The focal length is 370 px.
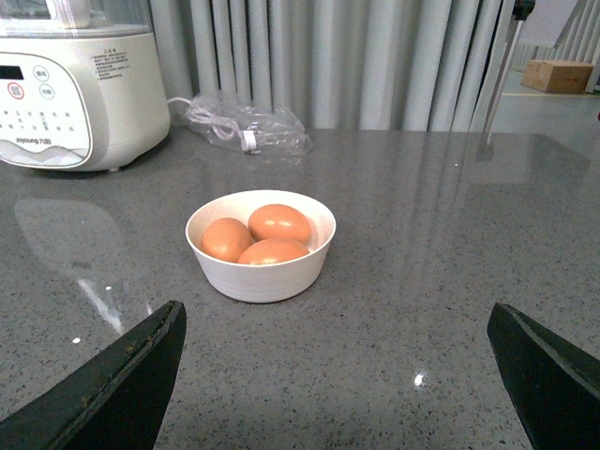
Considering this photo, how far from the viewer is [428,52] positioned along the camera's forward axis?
637 millimetres

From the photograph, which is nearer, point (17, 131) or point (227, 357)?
point (227, 357)

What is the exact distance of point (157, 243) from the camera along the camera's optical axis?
0.360m

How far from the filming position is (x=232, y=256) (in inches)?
11.28

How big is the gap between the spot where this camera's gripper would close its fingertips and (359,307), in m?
0.193

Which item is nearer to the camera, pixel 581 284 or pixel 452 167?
pixel 581 284

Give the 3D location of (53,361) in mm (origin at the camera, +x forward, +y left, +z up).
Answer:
(239, 160, -86)

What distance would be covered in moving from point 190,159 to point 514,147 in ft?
1.715

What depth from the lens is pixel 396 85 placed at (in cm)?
68.4

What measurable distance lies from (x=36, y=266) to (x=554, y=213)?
0.535 metres

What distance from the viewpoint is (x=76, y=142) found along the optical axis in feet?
1.468

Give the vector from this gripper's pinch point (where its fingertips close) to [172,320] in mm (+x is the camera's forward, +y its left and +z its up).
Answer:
(-10, 39, 1)

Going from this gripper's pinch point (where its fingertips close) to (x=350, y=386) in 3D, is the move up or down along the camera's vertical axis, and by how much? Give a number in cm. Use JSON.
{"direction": "down", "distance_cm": 7.3}

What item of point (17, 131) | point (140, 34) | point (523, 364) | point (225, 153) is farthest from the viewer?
point (225, 153)

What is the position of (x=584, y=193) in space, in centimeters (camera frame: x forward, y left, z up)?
(46.8, -36.0, 4.6)

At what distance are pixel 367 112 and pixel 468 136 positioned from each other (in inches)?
7.36

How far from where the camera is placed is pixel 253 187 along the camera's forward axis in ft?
1.556

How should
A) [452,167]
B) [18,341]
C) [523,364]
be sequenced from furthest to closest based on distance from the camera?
[452,167] > [18,341] > [523,364]

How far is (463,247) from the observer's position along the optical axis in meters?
0.360

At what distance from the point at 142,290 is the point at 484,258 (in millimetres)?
303

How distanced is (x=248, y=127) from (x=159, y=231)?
0.268 m

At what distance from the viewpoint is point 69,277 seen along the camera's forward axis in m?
0.313

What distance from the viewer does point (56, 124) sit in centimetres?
43.6

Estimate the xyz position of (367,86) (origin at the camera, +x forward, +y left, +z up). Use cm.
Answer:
(68.1, -12.3, 26.1)

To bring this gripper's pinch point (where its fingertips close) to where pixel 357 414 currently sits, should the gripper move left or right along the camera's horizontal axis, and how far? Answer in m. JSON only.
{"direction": "right", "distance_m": 0.024}

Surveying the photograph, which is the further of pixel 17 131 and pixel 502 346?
pixel 17 131

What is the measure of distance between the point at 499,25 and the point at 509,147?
206 millimetres
